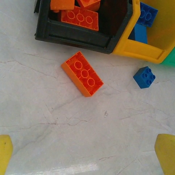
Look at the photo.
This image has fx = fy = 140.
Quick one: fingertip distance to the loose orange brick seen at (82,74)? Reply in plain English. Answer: It's 14.0 centimeters.
